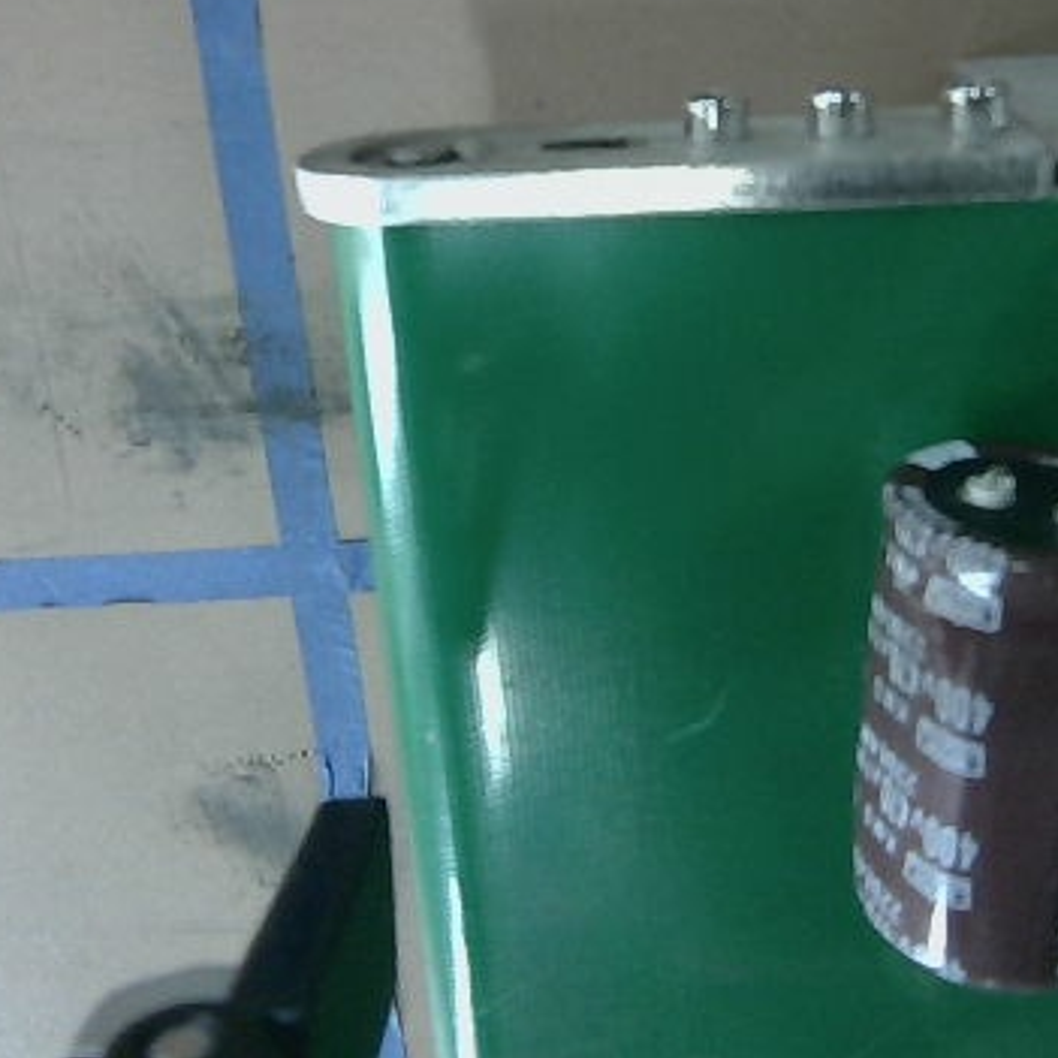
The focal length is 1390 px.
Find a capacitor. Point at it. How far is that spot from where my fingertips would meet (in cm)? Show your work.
Where the fingertips would meet: pixel (749, 843), depth ≈ 16.0 cm
Capacitor: pixel (1017, 610), depth ≈ 13.8 cm
Ahead = object depth − fingertip depth = 13.8 − 16.0 = -2.2 cm
Right of the fingertips ≈ 2.5 cm
Down from the fingertips ≈ -3.1 cm
Distance = √(ahead² + right² + down²) = √((-2.2)² + 2.5² + (-3.1)²) = 4.5 cm
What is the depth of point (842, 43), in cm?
21.3
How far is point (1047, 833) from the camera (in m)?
0.146
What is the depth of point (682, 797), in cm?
17.5
